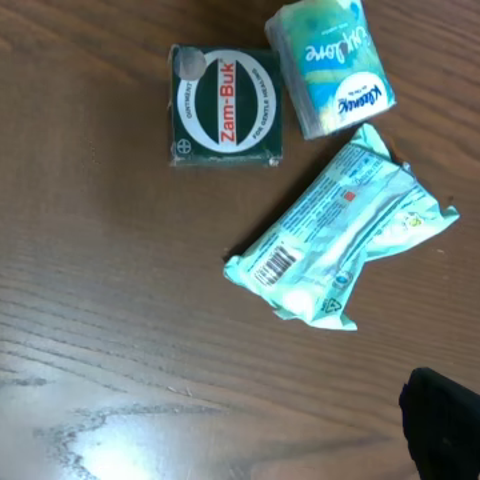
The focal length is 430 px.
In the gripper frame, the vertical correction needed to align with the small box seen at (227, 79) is 4.7cm up.
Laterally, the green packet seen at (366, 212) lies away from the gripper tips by 9.8cm right.
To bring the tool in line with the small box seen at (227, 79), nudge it right.
